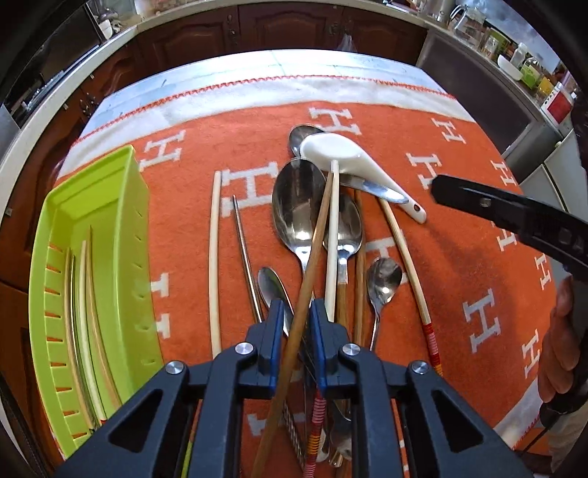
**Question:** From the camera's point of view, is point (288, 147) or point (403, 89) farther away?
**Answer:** point (403, 89)

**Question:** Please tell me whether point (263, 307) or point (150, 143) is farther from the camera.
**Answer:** point (150, 143)

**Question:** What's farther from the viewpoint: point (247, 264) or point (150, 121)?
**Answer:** point (150, 121)

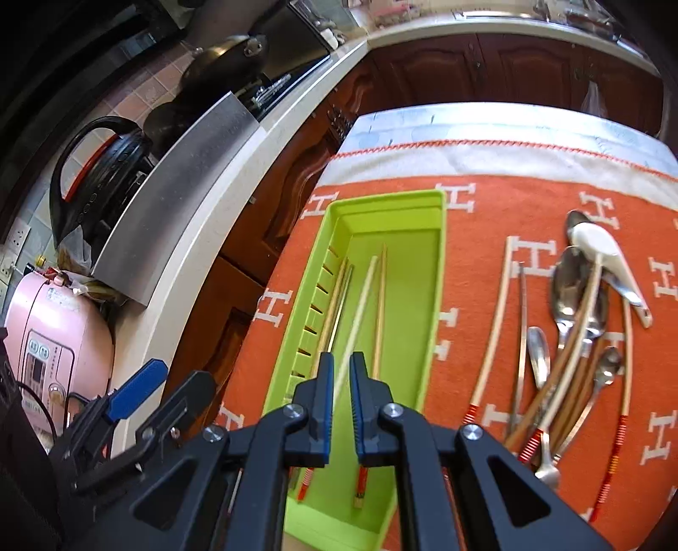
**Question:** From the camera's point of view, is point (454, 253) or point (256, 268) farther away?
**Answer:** point (256, 268)

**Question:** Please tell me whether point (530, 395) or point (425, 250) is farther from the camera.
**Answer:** point (425, 250)

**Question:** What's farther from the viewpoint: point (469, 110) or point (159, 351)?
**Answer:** point (469, 110)

